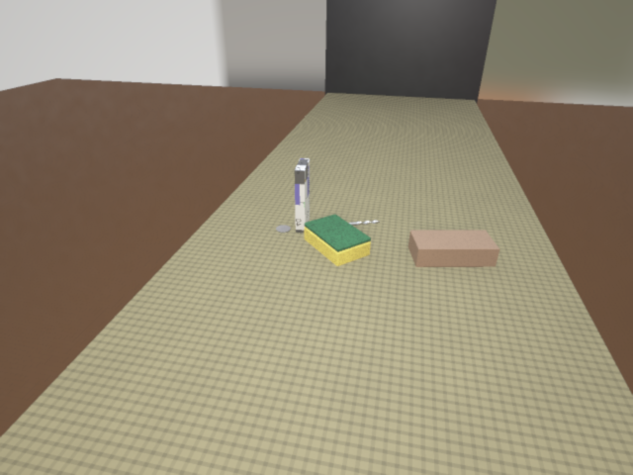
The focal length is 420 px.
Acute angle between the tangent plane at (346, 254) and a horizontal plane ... 89°
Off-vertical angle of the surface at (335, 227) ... 90°
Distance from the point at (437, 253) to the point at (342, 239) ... 13 centimeters
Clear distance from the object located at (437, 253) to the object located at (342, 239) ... 6 centimeters
